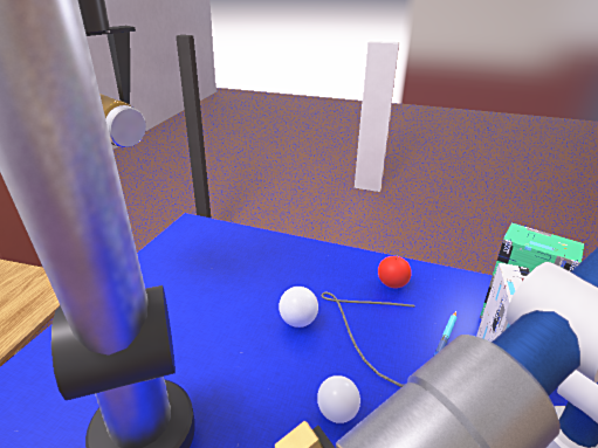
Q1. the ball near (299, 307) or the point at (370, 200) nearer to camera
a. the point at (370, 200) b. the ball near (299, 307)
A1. b. the ball near (299, 307)

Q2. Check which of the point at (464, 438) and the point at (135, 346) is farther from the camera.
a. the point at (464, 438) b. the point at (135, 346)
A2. b. the point at (135, 346)

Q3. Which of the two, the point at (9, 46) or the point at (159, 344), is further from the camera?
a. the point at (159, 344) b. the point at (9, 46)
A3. a. the point at (159, 344)

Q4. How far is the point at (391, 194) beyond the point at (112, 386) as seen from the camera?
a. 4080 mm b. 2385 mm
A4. b. 2385 mm

